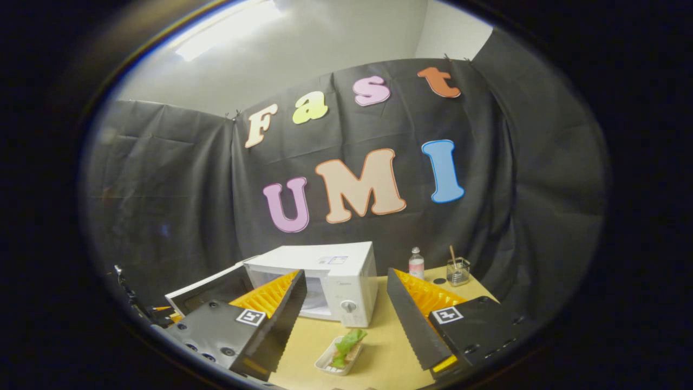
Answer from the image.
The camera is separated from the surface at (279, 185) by 87.6cm.
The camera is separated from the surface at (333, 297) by 38.8cm.
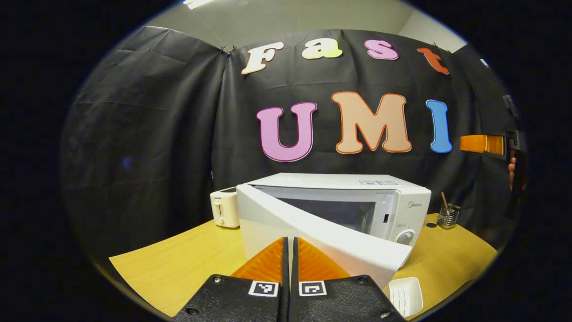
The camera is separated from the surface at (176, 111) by 60.7cm.
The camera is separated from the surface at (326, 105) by 62.1cm.
